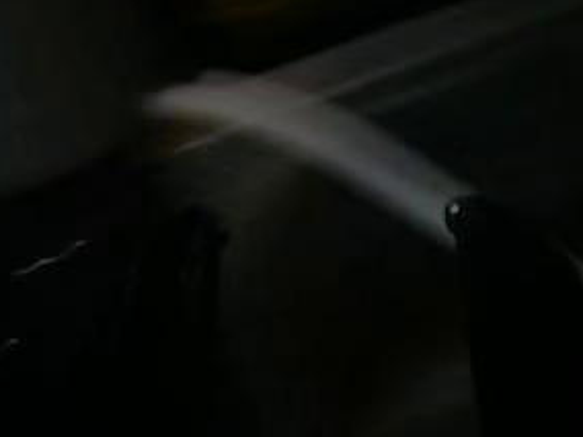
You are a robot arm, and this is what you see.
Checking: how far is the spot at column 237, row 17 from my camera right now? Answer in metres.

0.34 metres

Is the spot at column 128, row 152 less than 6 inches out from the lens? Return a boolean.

false

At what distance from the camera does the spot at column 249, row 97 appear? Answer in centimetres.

32 centimetres

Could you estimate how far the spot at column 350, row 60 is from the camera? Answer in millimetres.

338 millimetres

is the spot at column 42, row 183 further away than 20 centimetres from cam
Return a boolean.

true

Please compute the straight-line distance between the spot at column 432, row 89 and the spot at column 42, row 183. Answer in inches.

6 inches

